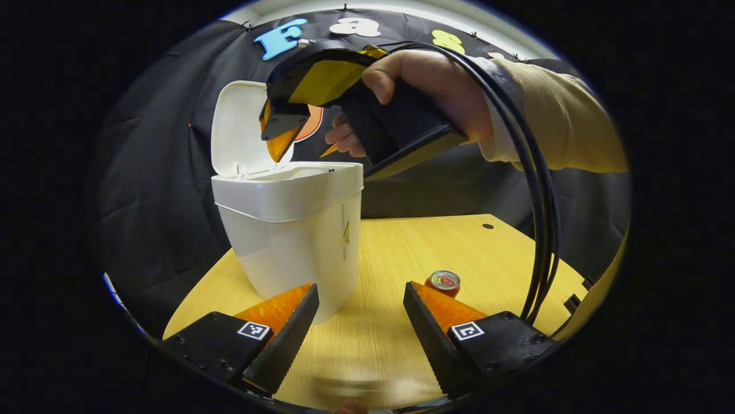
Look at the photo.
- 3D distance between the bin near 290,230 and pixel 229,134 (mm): 208
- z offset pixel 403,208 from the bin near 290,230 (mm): 493
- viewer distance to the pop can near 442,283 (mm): 233
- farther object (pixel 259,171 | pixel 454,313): pixel 259,171
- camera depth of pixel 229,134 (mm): 199
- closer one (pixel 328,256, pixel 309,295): pixel 309,295
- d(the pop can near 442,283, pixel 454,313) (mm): 165
